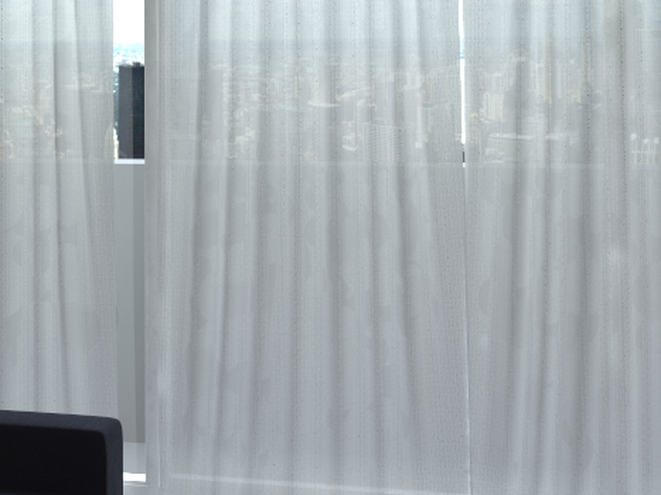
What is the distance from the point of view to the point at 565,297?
4.45m

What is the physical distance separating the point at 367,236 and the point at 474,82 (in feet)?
2.18

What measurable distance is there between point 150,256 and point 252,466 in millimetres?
837

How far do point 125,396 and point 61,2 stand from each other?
4.99 ft

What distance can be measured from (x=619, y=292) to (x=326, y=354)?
1031 millimetres

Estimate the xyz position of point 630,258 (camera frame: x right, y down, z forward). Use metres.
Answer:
(1.00, 0.02, 4.36)

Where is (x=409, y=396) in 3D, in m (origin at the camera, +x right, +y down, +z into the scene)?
(0.27, 0.50, 4.52)

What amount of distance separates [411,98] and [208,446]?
146 centimetres

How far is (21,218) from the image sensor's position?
478 centimetres

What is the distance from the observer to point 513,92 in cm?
431

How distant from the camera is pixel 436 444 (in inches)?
180

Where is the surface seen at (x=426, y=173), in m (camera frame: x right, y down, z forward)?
(0.34, -0.26, 4.43)

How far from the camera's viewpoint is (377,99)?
443 cm

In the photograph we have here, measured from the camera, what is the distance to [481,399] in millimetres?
4525

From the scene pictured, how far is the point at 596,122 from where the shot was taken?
169 inches

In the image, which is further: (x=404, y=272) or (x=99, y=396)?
(x=99, y=396)

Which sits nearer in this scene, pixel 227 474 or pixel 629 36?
pixel 629 36

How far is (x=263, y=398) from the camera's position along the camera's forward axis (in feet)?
15.2

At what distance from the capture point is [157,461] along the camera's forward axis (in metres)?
4.86

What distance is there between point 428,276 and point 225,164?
82 centimetres
